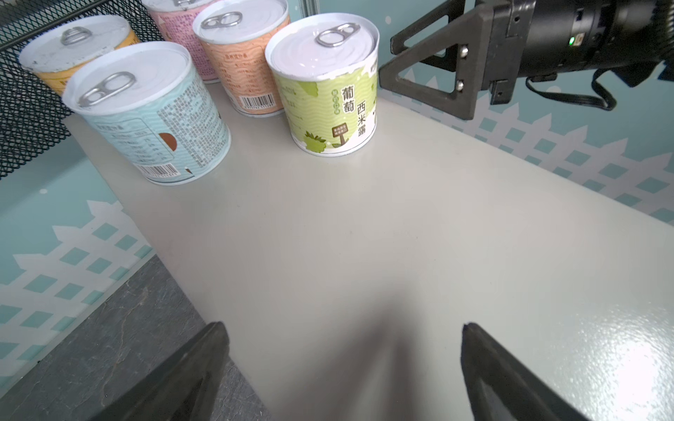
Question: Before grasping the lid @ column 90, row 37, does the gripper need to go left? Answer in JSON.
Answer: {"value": true}

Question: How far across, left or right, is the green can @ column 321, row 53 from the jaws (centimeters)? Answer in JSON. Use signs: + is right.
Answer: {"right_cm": -1.1}

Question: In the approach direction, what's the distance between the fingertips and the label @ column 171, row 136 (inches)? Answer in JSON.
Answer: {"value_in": 3.8}

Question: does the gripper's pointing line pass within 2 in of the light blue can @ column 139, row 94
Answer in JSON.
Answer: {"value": false}

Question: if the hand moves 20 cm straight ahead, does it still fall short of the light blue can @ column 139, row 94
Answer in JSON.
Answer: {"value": false}

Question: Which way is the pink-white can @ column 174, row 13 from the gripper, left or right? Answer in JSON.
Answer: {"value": "left"}

